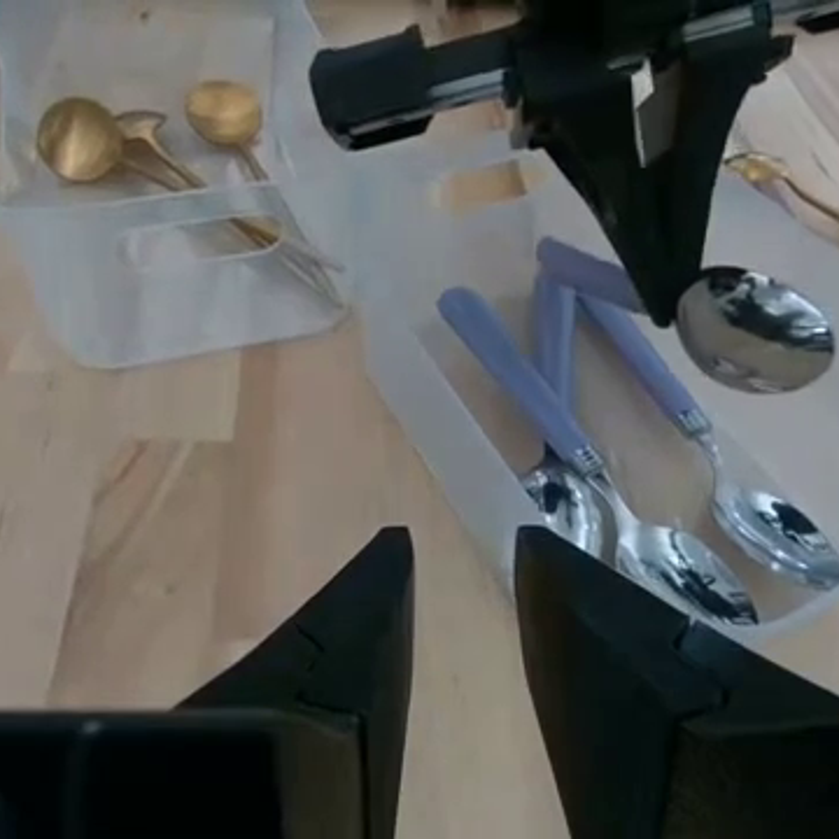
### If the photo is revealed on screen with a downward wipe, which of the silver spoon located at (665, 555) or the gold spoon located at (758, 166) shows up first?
the gold spoon

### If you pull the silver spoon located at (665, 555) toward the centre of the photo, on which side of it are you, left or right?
left

